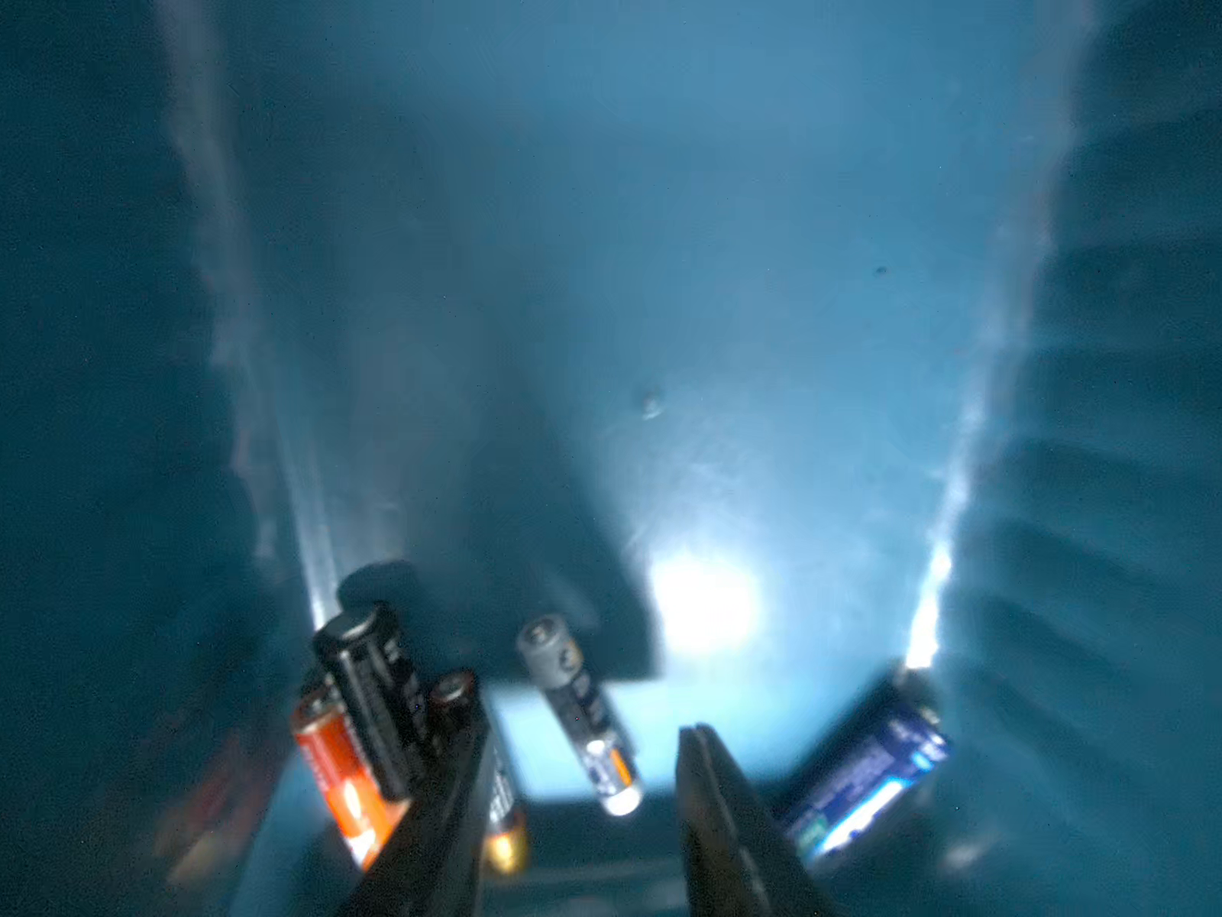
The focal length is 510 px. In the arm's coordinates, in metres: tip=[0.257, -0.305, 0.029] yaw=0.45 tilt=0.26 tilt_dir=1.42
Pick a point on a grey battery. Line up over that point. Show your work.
Grey battery: at (583, 707)
Spot straight below the gripper: (597, 719)
Gap right in the picture ≈ -0.002 m
Gap up in the picture ≈ 0.002 m
Picture right, in the arm's axes = (cos(yaw), sin(yaw)) = (cos(0.45), sin(0.45)) = (0.900, 0.435)
Picture up, in the arm's axes = (-sin(yaw), cos(yaw)) = (-0.435, 0.900)
Move = gap right × picture right + gap up × picture up = -0.002 × (0.900, 0.435) + 0.002 × (-0.435, 0.900) = (-0.003, 0.001) m
Goal = tip + move = (0.257, -0.305) + (-0.003, 0.001) = (0.254, -0.304) m
Length of the move = √((-0.003)² + 0.001²) = 0.003 m
Lined up already (within 0.02 m)? 0.003 < 0.02, so yes
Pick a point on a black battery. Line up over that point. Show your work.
Black battery: at (370, 700)
Spot straight below the gripper: (597, 719)
Gap right in the picture ≈ -0.041 m
Gap up in the picture ≈ 0.012 m
Picture right, in the arm's axes = (cos(yaw), sin(yaw)) = (cos(0.45), sin(0.45)) = (0.900, 0.435)
Picture up, in the arm's axes = (-sin(yaw), cos(yaw)) = (-0.435, 0.900)
Move = gap right × picture right + gap up × picture up = -0.041 × (0.900, 0.435) + 0.012 × (-0.435, 0.900) = (-0.042, -0.007) m
Goal = tip + move = (0.257, -0.305) + (-0.042, -0.007) = (0.215, -0.312) m
Length of the move = √((-0.042)² + (-0.007)²) = 0.043 m
Lined up already (within 0.02 m)? 0.043 ≥ 0.02, so no
